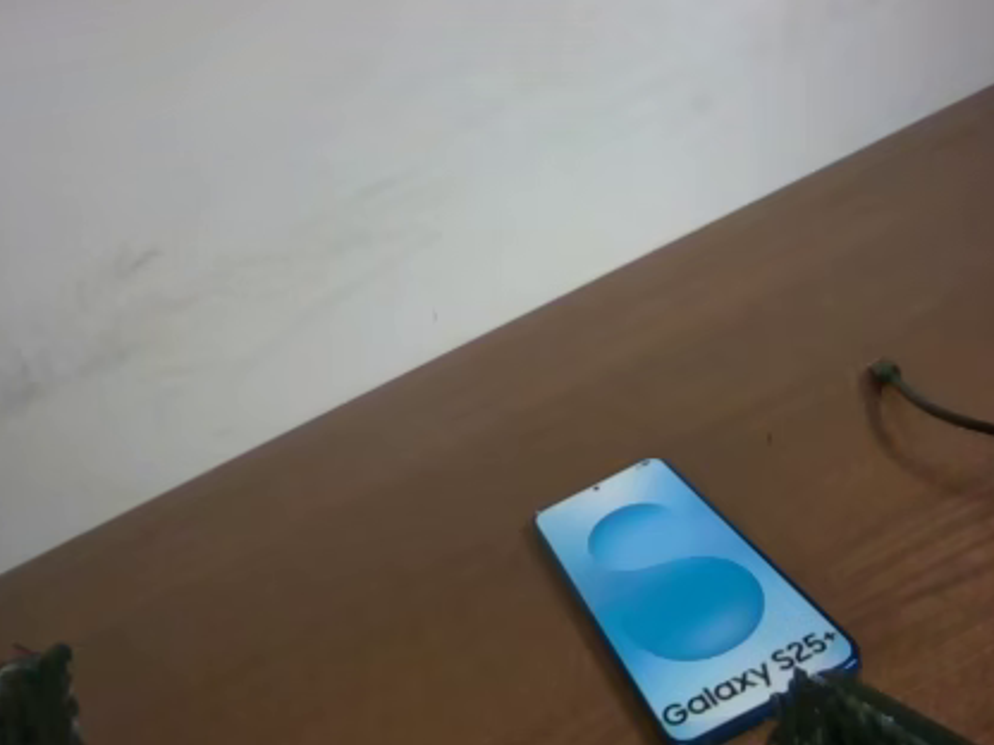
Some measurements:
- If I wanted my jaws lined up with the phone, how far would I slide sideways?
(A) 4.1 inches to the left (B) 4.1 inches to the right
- (B)
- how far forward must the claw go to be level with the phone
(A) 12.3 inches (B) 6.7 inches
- (B)
